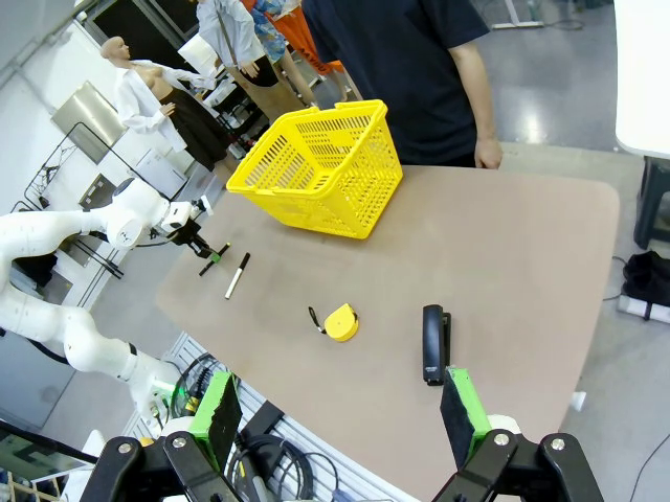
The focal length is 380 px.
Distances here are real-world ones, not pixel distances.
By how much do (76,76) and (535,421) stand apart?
4.833 m

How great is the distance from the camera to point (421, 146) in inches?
39.93

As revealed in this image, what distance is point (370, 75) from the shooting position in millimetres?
900

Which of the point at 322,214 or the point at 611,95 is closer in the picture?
the point at 322,214

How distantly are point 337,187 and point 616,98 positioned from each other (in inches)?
87.96

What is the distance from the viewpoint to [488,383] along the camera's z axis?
492 millimetres

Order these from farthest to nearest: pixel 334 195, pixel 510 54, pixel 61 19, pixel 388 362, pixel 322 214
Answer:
pixel 61 19
pixel 510 54
pixel 322 214
pixel 334 195
pixel 388 362

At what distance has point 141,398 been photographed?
961 mm

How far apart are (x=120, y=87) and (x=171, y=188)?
218.1 centimetres

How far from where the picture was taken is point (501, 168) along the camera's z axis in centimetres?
191.1

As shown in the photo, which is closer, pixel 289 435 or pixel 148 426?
pixel 289 435

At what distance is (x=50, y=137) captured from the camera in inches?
126.86

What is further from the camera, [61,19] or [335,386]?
[61,19]

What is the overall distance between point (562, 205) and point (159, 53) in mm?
4720

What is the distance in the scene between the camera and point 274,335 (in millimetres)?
774

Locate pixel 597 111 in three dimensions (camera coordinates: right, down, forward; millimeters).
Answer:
(1573, -885, 1769)

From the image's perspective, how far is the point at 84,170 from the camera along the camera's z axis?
3593 mm

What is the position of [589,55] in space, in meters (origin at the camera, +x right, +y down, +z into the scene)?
(1.853, -1.477, 2.026)

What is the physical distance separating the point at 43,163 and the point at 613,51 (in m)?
5.466

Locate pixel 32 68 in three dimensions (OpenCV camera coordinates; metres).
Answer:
(-3.343, -2.106, 2.820)

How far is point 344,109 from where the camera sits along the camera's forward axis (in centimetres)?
77.2

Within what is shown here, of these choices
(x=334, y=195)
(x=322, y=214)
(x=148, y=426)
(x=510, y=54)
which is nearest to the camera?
(x=334, y=195)

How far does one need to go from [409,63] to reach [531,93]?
181.3 cm
